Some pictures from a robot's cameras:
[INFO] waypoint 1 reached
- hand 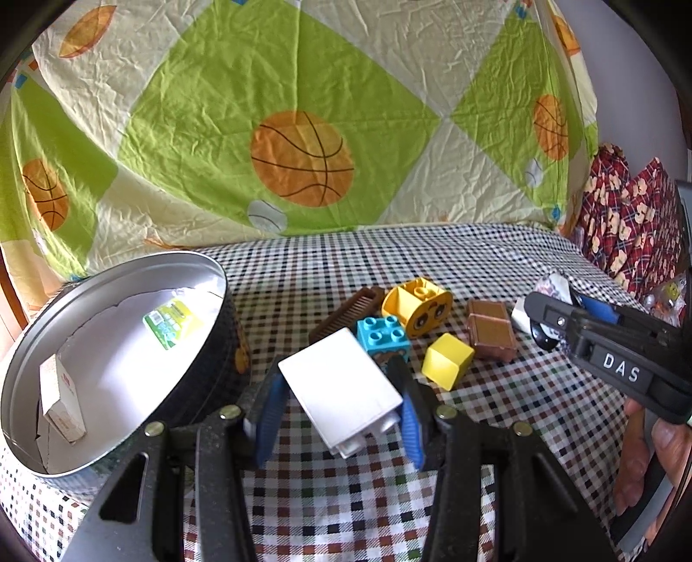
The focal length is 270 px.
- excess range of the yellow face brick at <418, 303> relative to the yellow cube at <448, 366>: 3.3 centimetres
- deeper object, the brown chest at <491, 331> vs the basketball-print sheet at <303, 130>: the basketball-print sheet
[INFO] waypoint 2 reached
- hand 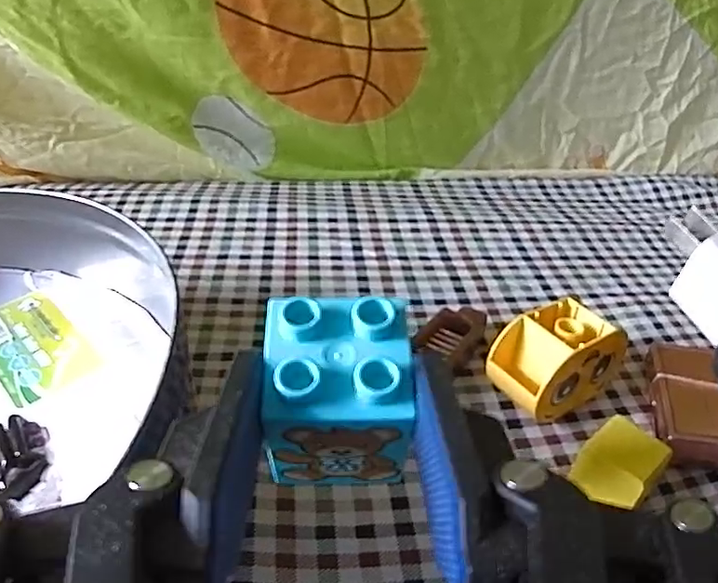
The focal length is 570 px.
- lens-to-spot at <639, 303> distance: 31.6 centimetres
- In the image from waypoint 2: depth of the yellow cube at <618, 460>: 18.1 centimetres
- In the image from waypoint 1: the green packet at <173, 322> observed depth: 19.9 centimetres
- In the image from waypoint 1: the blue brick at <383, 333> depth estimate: 18.1 centimetres
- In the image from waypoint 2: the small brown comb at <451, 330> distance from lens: 27.5 centimetres
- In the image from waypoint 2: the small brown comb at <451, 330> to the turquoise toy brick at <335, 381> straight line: 16.9 centimetres
